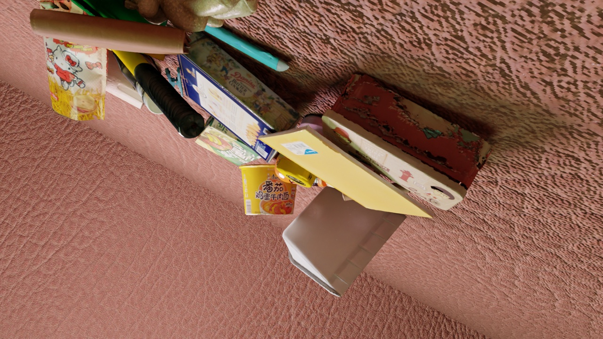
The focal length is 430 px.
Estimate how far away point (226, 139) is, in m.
0.838
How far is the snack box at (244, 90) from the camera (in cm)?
64.1
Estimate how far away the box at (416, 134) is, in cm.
47.7
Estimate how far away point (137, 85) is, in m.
0.653
